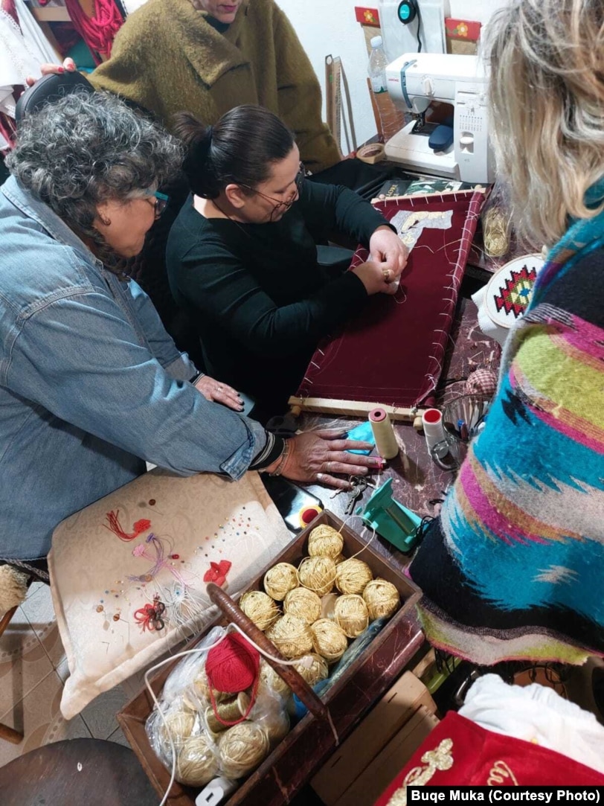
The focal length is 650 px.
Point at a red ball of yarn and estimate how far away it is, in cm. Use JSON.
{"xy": [232, 664], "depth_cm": 90.8}
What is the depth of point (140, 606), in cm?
104.7
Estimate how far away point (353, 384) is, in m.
1.269
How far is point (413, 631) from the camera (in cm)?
99.2
